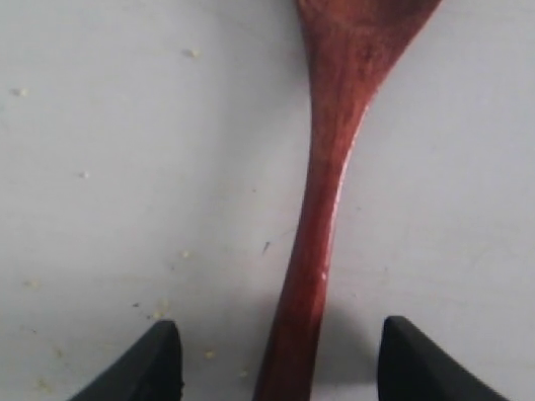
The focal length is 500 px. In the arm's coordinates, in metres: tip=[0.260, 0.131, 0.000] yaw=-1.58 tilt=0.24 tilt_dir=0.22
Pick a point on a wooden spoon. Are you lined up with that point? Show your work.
Wooden spoon: pixel (356, 37)
Going straight down, the gripper lands at: (278, 355)
Error right in the image ≈ 0.015 m
Error up in the image ≈ 0.073 m
Image right, in the arm's axes = (cos(yaw), sin(yaw)) = (cos(-1.58), sin(-1.58)) = (-0.009, -1.000)
Image up, in the arm's axes = (-sin(yaw), cos(yaw)) = (1.000, -0.009)
Move = error right × image right + error up × image up = 0.015 × (-0.009, -1.000) + 0.073 × (1.000, -0.009) = (0.073, -0.016) m
Goal = tip + move = (0.260, 0.131) + (0.073, -0.016) = (0.333, 0.115) m
Length of the move = √(0.073² + (-0.016)²) = 0.075 m
Lined up (within 0.02 m)? 0.075 ≥ 0.02, so no
